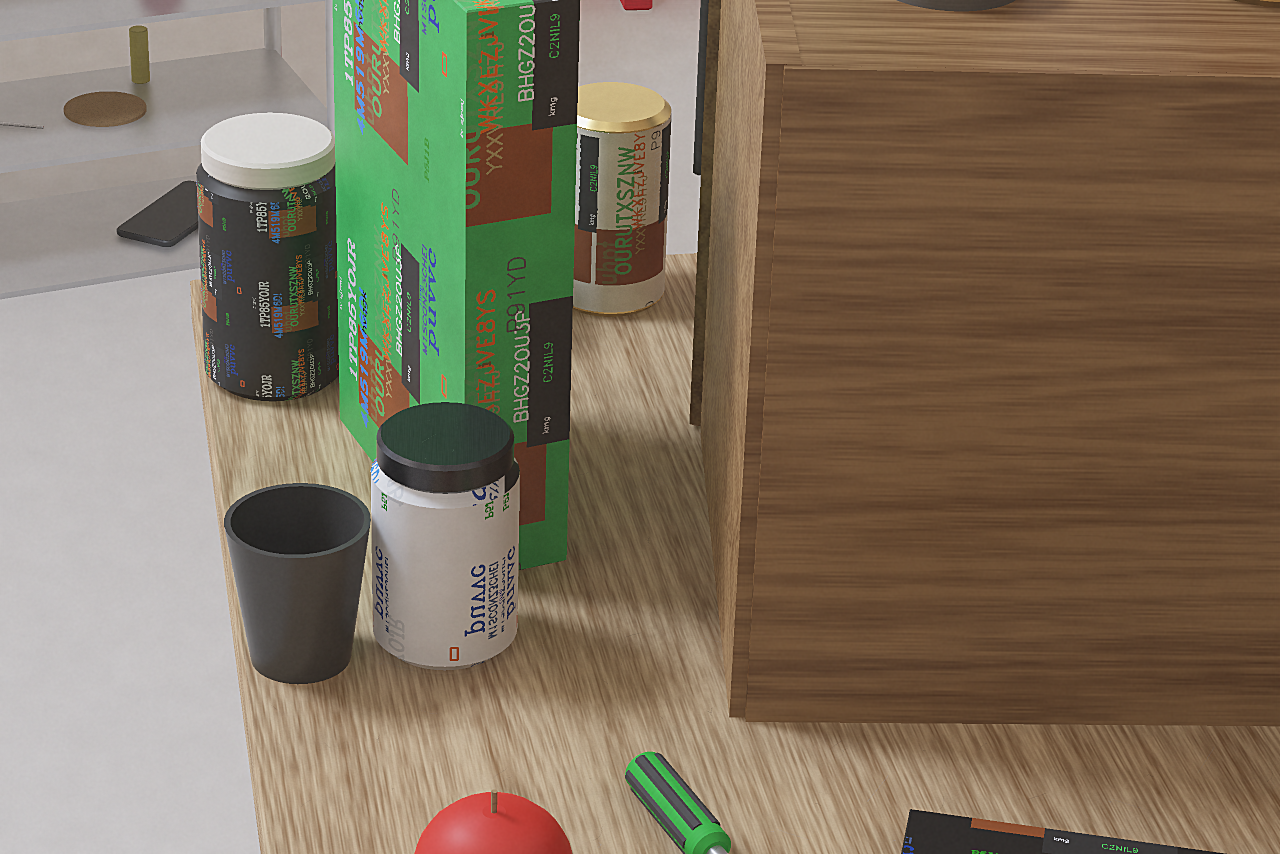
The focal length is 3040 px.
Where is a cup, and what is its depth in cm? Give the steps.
Position in the image: (298, 577)
Opposite edges: (297, 483), (297, 683)
Apparent size = 683 − 483 = 200 px
True size ≈ 9.4 cm
Depth = focal length × true size ÷ apparent size = 3040 × 9.4 ÷ 200 = 142.9 cm
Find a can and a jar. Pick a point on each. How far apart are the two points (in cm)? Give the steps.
Can: pixel (620, 198), depth ≈ 171.6 cm
Jar: pixel (445, 535), depth ≈ 138.9 cm
Gap in the image plane ≈ 19.5 cm
Depth gap = 171.6 − 138.9 = 32.7 cm
Total distance = √(gap in the image plane² + depth gap²) = √(19.5² + 32.7²) = 38.1 cm
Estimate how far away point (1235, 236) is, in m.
1.289
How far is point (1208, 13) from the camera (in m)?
1.315
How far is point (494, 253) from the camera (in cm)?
141.9
